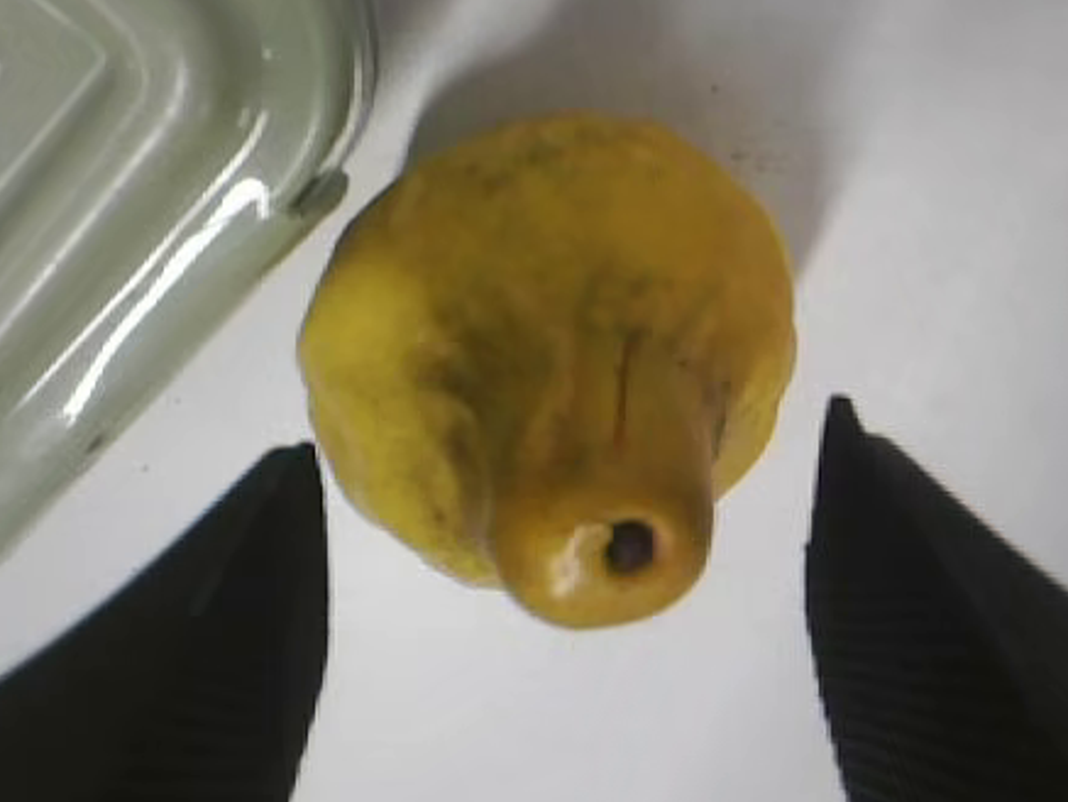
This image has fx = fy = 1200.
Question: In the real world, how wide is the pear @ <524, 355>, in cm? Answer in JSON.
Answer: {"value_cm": 6.6}

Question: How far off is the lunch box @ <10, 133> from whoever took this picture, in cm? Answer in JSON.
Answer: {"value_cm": 14.4}

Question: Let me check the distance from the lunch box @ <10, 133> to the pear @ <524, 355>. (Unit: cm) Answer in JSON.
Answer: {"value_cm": 6.7}

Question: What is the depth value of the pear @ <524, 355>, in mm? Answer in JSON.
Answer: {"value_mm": 143}

